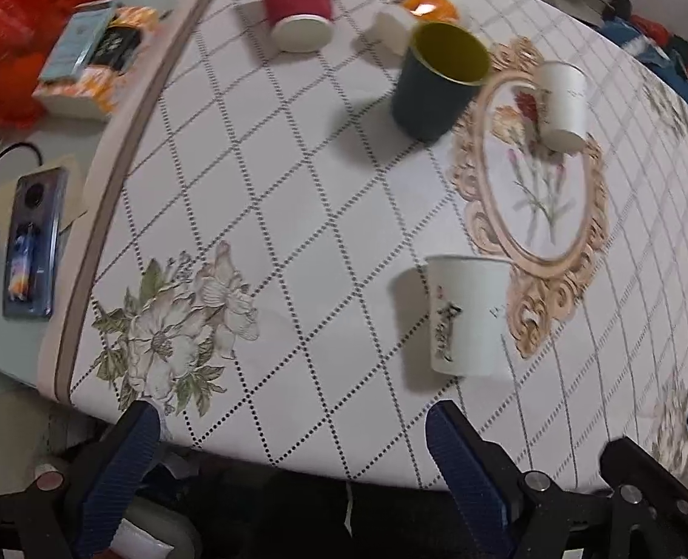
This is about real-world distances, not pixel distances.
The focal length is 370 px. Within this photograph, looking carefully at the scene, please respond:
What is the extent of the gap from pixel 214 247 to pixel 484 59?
274 millimetres

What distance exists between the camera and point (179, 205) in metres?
0.300

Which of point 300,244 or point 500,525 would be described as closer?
point 500,525

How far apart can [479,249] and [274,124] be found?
0.719ft

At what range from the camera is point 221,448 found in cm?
27.1

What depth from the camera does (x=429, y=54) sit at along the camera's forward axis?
0.870ft

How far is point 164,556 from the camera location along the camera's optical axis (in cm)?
46.1

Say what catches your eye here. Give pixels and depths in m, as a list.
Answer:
- larger white cup (468, 316): 0.254 m
- small box (91, 62): 0.259 m
- patterned table (289, 228): 0.307 m
- phone (37, 243): 0.269 m
- small white cup (562, 103): 0.306 m
- dark green cup (437, 82): 0.241 m

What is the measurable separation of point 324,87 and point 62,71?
26.7 cm

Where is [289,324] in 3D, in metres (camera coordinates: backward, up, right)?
(-0.295, -0.036, -0.044)

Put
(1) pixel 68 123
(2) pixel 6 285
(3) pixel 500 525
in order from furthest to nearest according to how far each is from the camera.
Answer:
1. (1) pixel 68 123
2. (2) pixel 6 285
3. (3) pixel 500 525

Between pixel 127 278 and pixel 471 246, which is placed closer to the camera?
pixel 127 278

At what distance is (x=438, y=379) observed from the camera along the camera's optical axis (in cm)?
30.2

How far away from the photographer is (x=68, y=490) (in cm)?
5.6

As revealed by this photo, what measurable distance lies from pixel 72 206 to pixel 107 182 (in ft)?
0.145

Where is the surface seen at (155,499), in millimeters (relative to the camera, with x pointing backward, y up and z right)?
(-623, -476, -394)

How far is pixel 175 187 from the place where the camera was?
303mm

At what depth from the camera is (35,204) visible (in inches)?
10.79
